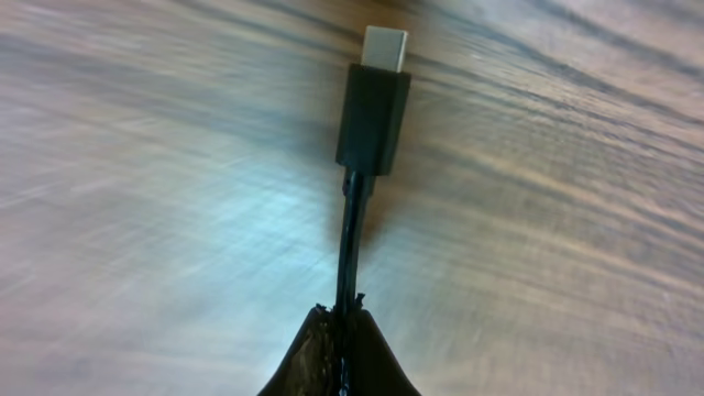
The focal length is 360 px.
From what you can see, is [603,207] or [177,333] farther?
[177,333]

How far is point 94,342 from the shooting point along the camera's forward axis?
160 millimetres

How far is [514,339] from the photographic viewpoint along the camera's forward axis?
0.461ft

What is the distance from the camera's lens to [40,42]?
0.099 m

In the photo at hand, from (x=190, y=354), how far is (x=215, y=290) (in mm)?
43

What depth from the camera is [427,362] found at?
0.150m

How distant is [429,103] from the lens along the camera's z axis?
100 mm

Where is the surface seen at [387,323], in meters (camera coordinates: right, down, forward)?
(0.015, 0.051, 0.141)

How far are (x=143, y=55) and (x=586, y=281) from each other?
15.9 cm

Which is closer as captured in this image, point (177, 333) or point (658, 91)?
point (658, 91)

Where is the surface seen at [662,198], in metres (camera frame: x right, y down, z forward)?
(0.096, 0.001, 0.108)

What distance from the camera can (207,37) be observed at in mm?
96

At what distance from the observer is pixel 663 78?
92 mm

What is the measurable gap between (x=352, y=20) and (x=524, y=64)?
0.046 metres

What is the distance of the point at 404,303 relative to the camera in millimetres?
135

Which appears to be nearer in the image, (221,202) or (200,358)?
(221,202)

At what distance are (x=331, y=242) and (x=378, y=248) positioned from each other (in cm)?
1.7
